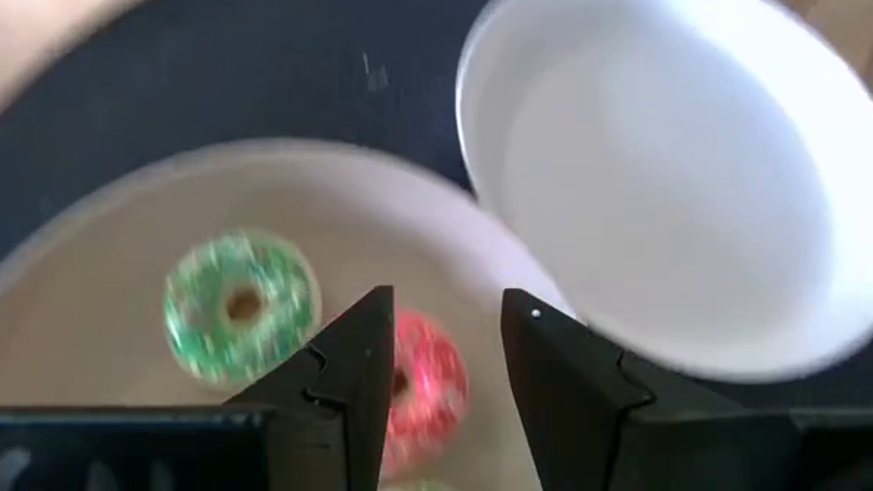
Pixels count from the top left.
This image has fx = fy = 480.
How far should I advance the hand so its fingertips are level with the green donut located at (240, 302)?
a: 0.084 m
b: 0.046 m
c: 0.151 m
-> b
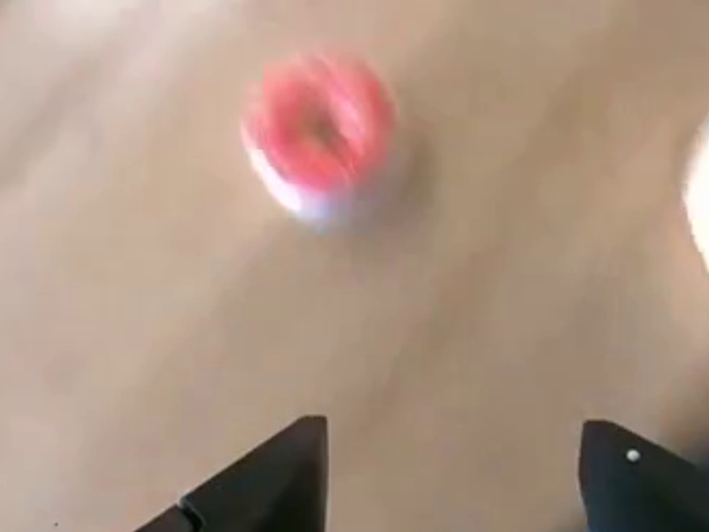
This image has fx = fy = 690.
How far should I advance the hand so its fingertips are level with the small pink donut located at (319, 133)?
a: 0.123 m
b: 0.057 m
-> a
